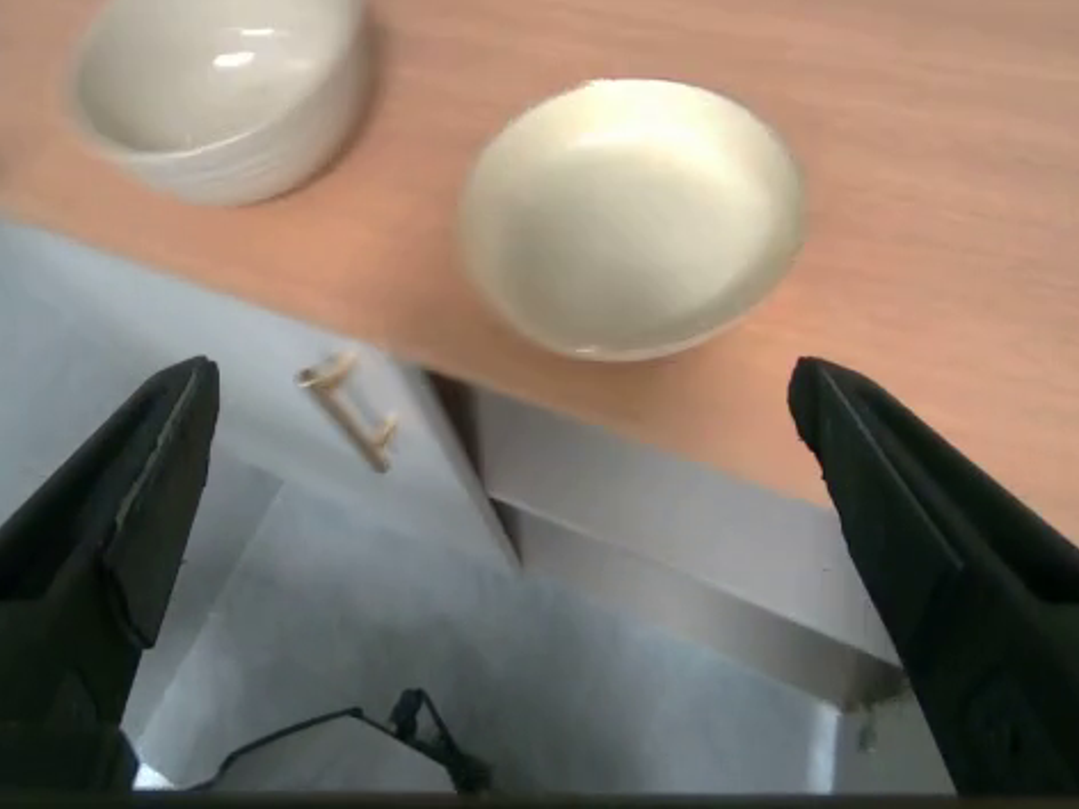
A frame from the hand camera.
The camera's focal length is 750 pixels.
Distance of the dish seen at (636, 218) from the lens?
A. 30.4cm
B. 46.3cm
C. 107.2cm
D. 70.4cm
A
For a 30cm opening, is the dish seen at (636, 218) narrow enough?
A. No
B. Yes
B
